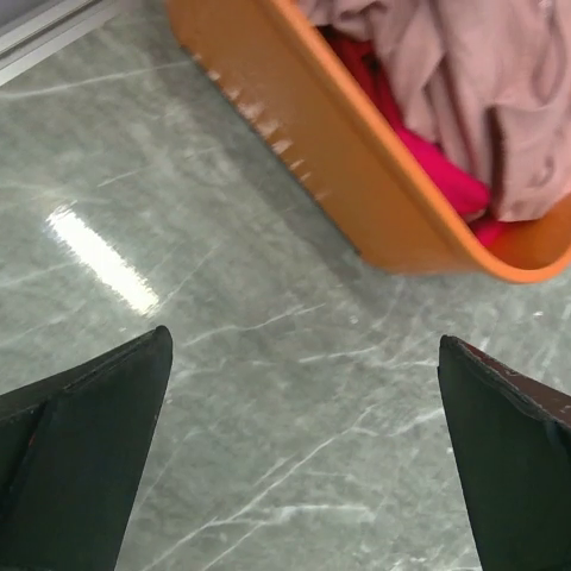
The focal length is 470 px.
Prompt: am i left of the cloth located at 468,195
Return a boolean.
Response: true

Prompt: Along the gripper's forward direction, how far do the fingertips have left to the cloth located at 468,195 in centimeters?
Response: around 19.5 centimetres

